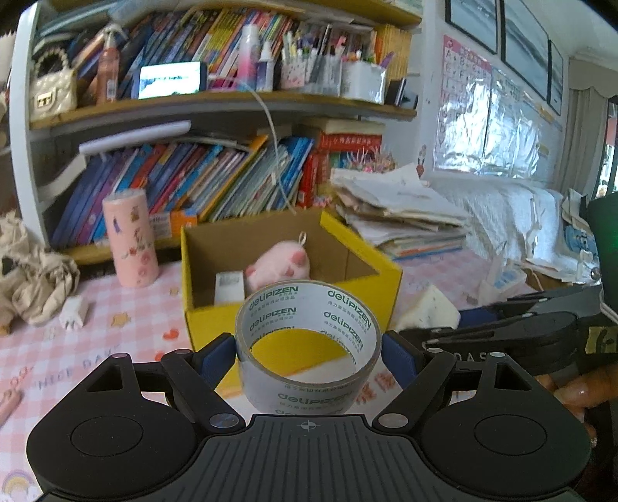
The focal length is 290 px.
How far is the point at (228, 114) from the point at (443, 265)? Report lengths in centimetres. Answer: 63.3
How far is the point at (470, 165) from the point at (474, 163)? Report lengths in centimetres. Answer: 4.3
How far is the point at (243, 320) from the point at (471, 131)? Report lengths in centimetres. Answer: 162.1
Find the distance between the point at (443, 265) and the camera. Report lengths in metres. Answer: 0.609
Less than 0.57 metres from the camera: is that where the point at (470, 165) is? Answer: Nope.
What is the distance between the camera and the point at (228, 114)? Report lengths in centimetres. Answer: 62.7
